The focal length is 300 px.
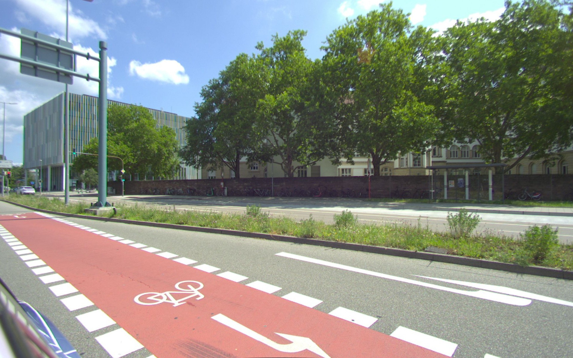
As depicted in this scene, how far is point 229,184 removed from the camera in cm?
3853

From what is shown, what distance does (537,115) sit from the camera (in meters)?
23.0

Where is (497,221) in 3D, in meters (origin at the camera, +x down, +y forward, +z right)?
(1.82, 12.89, 9.31)

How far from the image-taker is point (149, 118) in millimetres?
54332

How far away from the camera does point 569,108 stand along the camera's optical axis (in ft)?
68.1

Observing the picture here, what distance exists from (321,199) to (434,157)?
38079 mm

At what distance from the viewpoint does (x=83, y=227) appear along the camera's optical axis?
9.97 meters

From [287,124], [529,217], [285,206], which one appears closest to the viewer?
[529,217]

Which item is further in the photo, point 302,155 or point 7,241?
point 302,155

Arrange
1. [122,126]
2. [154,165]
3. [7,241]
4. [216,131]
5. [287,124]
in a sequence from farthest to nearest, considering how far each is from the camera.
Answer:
[154,165], [122,126], [216,131], [287,124], [7,241]

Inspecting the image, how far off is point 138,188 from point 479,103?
48.1 meters

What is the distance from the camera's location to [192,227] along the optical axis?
29.0 feet

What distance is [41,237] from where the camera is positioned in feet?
27.2

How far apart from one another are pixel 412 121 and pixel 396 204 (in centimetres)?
668

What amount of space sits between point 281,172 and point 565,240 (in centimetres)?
4044

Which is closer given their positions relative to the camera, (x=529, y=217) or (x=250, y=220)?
(x=250, y=220)

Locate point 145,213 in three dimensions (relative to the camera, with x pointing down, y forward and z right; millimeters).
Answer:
(1322, 11384, -5226)

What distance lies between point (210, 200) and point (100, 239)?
25.9 meters

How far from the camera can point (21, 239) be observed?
26.5 feet

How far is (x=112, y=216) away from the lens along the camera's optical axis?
37.8 feet

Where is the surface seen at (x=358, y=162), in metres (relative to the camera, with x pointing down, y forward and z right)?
(-2.99, 59.21, 15.29)

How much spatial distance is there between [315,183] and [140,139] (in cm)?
3386

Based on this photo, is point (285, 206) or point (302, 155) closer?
point (285, 206)
